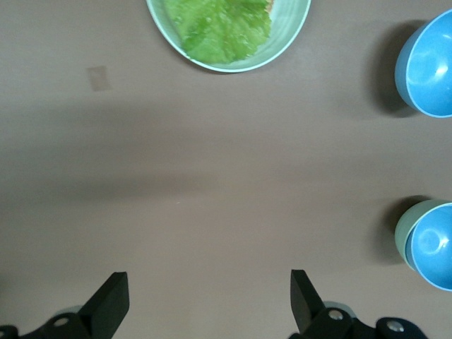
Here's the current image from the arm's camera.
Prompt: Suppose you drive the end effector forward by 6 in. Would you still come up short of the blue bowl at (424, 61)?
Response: yes

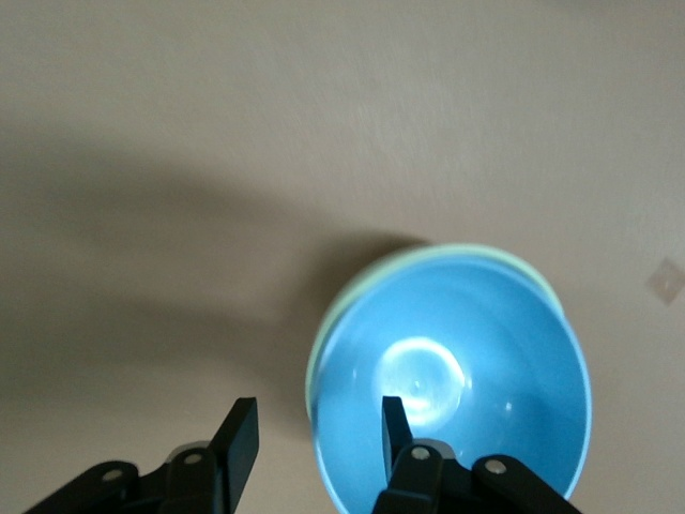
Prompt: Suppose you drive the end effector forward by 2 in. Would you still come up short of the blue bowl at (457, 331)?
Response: yes

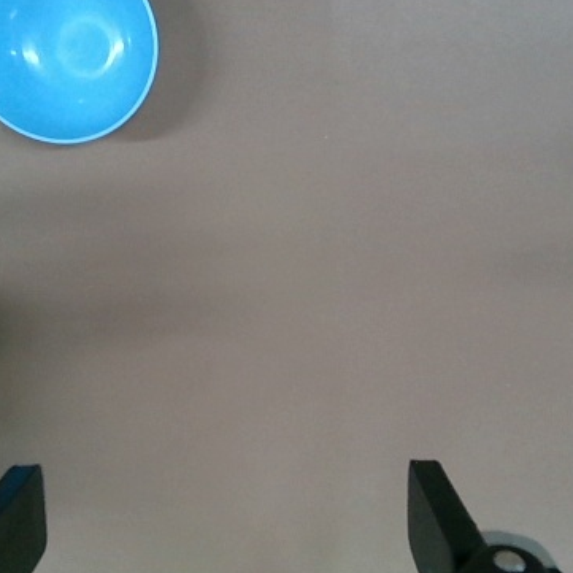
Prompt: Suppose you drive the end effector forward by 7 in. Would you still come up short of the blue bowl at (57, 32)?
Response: yes

